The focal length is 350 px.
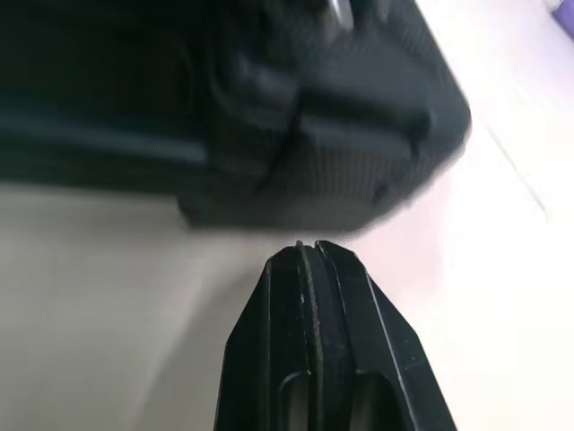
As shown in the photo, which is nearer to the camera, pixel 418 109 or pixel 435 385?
pixel 435 385

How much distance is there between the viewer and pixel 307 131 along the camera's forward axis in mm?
66

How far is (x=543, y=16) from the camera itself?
38.8cm

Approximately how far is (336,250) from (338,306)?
15mm

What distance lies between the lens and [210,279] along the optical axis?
0.306ft

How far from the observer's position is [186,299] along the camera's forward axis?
0.293 feet

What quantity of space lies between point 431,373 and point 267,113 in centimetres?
5.1

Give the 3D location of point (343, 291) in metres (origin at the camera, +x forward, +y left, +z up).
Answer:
(0.067, -0.010, -0.014)

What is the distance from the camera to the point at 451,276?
0.130m

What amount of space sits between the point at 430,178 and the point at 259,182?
5.1 cm

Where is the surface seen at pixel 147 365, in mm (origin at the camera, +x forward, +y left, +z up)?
(80, 32, -34)

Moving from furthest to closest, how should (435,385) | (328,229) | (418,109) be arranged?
1. (328,229)
2. (418,109)
3. (435,385)

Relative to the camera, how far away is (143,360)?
80 millimetres

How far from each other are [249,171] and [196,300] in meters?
0.040

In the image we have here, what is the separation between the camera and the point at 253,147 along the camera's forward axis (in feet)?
0.213

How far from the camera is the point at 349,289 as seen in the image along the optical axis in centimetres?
6.7

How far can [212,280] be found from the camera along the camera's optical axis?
0.093m

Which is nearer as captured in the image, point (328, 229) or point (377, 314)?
point (377, 314)

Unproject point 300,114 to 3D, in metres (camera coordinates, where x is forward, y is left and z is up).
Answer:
(0.064, -0.002, 0.018)

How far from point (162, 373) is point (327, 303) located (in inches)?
1.73

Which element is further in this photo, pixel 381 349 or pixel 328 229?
pixel 328 229

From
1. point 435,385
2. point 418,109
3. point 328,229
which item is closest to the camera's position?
point 435,385

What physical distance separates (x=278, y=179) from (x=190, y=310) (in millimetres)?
41
